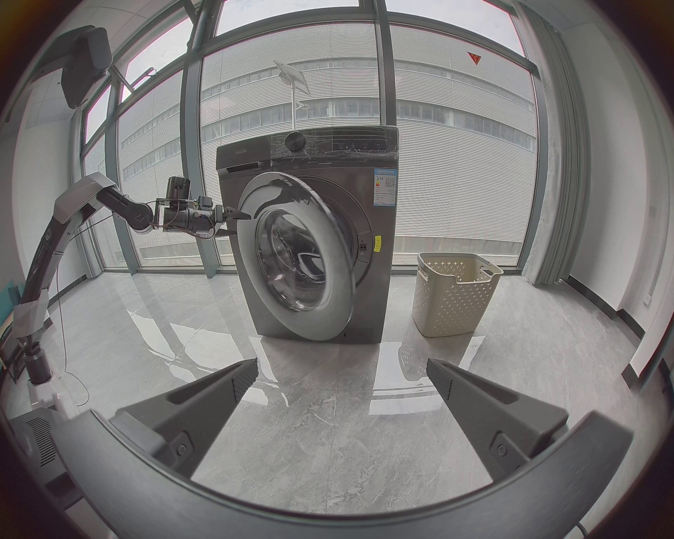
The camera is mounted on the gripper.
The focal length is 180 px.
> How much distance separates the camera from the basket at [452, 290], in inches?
26.2 inches
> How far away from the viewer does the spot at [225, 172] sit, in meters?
0.503 meters
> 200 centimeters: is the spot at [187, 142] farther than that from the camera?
no
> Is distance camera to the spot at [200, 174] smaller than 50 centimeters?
no
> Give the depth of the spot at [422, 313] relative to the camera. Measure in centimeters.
80.2 centimeters
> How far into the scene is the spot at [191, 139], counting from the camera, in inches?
38.6 inches
